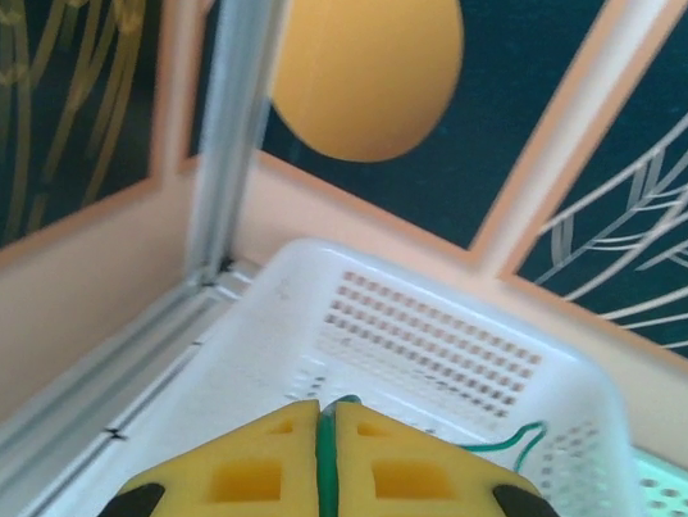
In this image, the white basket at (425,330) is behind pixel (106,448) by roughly 0.08 meters.
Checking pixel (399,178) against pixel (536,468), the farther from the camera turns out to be pixel (399,178).
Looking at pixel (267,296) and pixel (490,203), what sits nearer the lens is pixel (267,296).
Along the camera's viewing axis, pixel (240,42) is 0.40 meters out.
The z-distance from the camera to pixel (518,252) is 0.43 meters.
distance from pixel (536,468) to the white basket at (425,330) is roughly 0.12 meters
